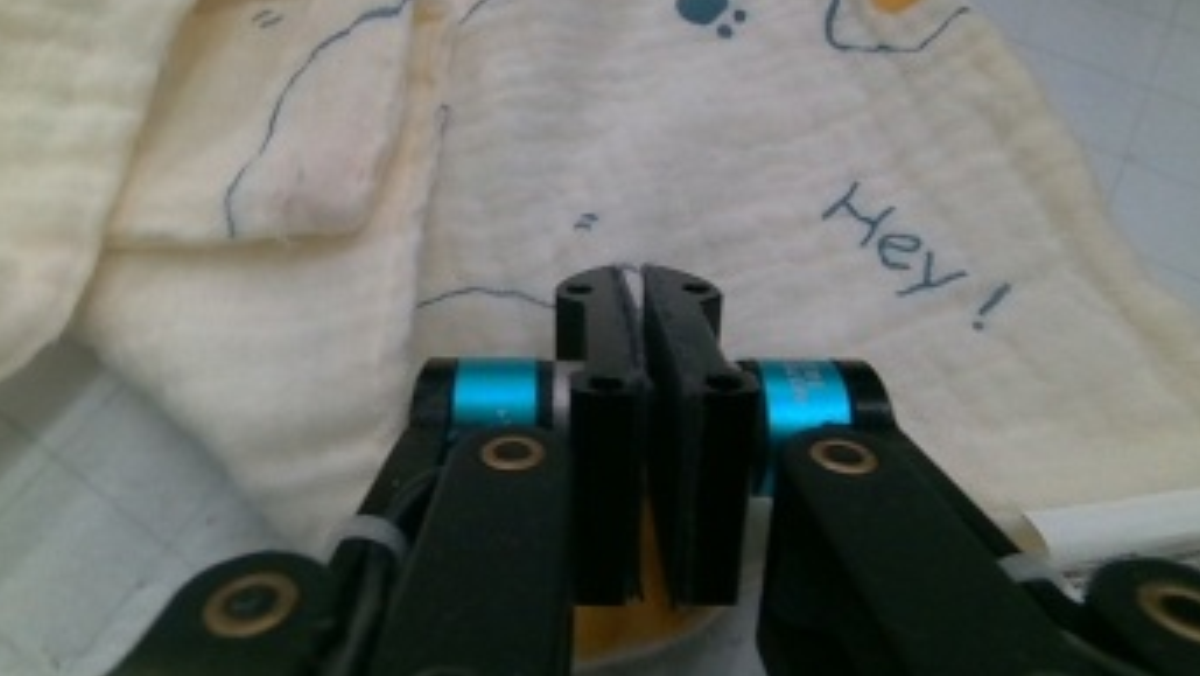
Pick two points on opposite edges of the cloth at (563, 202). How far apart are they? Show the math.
True size ≈ 16.2 cm
Opposite edges: (116, 218), (1092, 184)
Apparent size = √((1092 − 116)² + (218 − 184)²) = 977 px
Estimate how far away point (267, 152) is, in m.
0.12
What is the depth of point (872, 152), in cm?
13.7
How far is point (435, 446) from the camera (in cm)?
7.9
